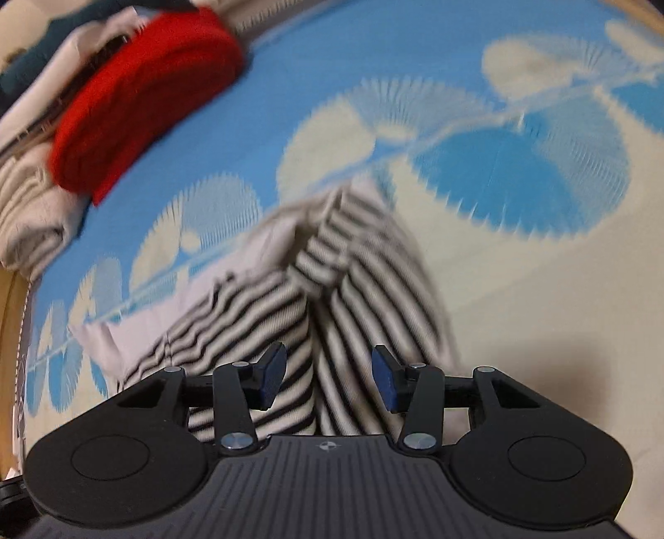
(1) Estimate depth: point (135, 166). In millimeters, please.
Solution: The camera is 658 millimeters from point (135, 166).
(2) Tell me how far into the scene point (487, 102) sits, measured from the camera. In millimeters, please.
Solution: It's about 272 millimeters away.
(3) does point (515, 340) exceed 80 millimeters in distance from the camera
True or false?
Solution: true
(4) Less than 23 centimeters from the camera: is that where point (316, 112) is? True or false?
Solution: false
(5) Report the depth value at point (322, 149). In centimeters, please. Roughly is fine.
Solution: It's about 35 centimeters away.
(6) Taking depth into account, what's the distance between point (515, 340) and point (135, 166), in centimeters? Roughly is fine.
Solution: Estimated: 87 centimeters.
